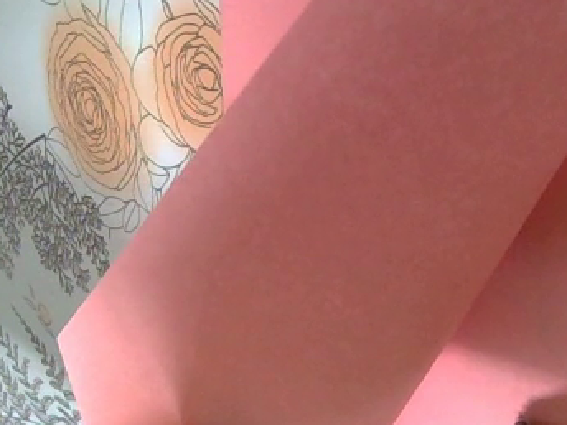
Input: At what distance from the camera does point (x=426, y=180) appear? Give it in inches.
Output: 2.7 in
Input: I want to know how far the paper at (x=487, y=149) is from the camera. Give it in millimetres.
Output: 66 mm
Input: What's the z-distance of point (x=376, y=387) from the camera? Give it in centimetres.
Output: 8.7 cm
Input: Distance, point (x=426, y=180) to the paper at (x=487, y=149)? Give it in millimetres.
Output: 7 mm
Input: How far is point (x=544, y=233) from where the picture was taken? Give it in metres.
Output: 0.077 m
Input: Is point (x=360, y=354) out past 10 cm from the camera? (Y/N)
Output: N
